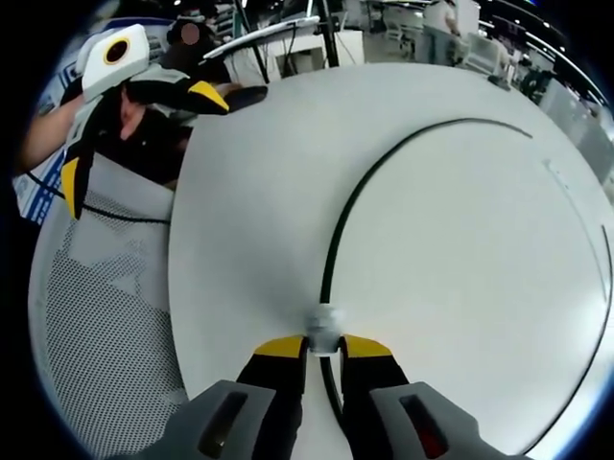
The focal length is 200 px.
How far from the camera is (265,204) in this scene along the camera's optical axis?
181mm

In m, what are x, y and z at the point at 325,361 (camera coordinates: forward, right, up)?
(0.109, 0.006, -0.077)

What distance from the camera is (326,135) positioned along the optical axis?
21.8 cm

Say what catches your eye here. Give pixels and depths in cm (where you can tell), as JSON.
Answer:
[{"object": "cable", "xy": [347, 205]}, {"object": "gland", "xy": [322, 326], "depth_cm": 10.7}]

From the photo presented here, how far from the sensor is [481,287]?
11.5cm

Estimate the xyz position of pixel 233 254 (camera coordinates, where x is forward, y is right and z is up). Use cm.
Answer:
(16.2, -7.0, -1.4)

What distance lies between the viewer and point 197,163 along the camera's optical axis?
24.5 cm

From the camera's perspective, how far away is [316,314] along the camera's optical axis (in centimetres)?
11.2

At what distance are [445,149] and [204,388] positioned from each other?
0.33 meters

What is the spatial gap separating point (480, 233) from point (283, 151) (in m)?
0.22

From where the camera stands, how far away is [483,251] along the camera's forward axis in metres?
0.13

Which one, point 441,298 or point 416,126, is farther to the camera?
point 416,126

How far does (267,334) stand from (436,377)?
12.2 cm

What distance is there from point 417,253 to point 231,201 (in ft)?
0.58

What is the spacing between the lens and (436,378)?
9.3 centimetres

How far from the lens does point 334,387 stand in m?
0.10

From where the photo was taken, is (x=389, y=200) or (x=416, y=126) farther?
(x=416, y=126)

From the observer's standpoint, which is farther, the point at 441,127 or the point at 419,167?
the point at 441,127
